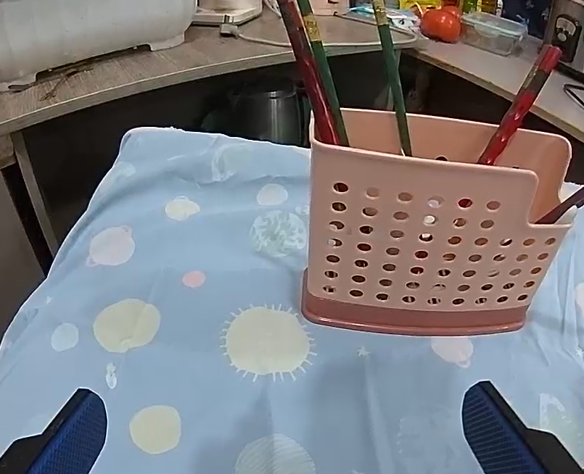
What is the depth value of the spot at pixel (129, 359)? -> Close to 29.5 cm.
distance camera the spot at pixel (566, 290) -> Its depth is about 35.8 cm.
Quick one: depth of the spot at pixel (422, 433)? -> It's roughly 26.1 cm from the lens.
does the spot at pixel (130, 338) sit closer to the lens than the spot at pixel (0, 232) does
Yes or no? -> yes
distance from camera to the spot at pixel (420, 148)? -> Somewhere near 30.2 cm.
